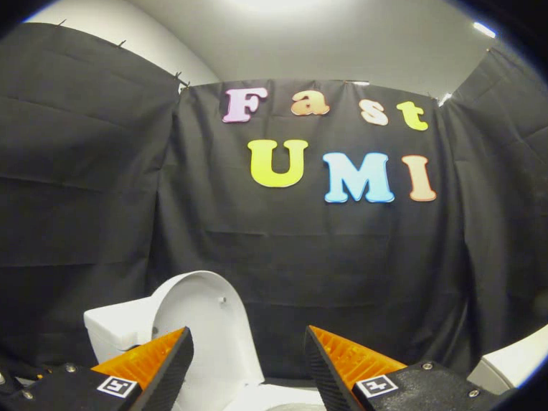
For this image, determine the depth of the surface at x=376, y=248.
Options: 996 millimeters | 336 millimeters | 483 millimeters | 693 millimeters
996 millimeters

Find the depth of the tank at x=115, y=328.
Options: 237 millimeters | 124 millimeters
237 millimeters

What's the depth to the surface at x=219, y=187?
Options: 1140 millimeters | 523 millimeters | 240 millimeters
1140 millimeters

Need depth of the toilet lid at x=205, y=324 from the camera.
Options: 1249 millimeters | 716 millimeters | 410 millimeters
410 millimeters

For the surface at x=402, y=107 and the surface at x=449, y=238, whose distance to the camera is larger?
Options: the surface at x=449, y=238 | the surface at x=402, y=107
the surface at x=402, y=107

